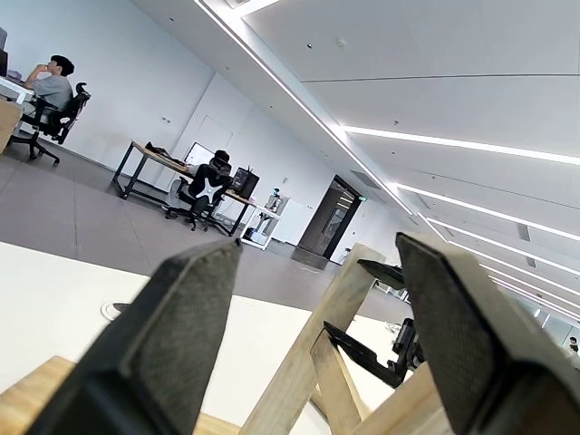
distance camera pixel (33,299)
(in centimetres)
32.0

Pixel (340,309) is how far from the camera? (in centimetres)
27.2

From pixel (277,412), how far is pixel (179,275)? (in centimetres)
25.9

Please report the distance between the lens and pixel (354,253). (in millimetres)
275

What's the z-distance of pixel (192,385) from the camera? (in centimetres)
6.5

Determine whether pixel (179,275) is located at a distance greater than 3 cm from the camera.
yes

